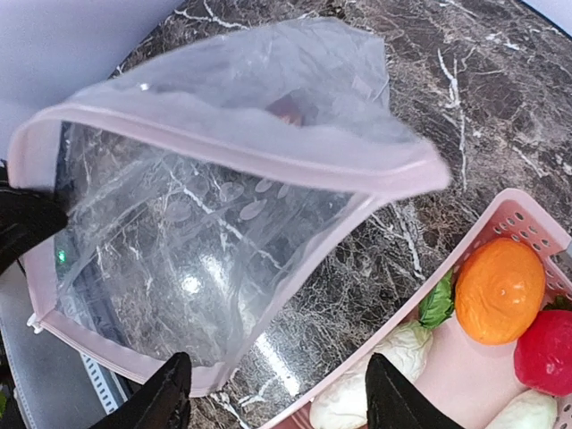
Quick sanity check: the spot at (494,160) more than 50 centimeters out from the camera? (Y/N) N
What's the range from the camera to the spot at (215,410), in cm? Approximately 29.3 centimeters
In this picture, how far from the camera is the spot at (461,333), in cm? Approximately 22.3 centimeters
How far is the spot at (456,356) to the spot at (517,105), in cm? Approximately 25.8 centimeters
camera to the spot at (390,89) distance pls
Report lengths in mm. Approximately 297 millimeters
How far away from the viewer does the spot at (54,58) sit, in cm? Approximately 44.4 centimeters
